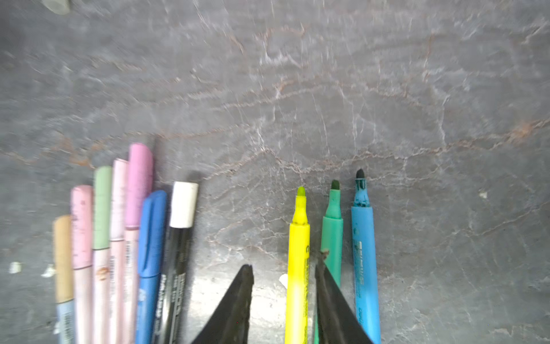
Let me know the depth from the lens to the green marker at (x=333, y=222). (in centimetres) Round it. 14 cm
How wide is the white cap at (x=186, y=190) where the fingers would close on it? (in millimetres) 17 mm
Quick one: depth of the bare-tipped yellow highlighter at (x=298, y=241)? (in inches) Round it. 5 in
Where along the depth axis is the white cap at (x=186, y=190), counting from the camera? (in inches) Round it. 6 in
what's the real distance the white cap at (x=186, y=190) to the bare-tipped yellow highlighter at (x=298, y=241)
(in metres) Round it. 0.09 m
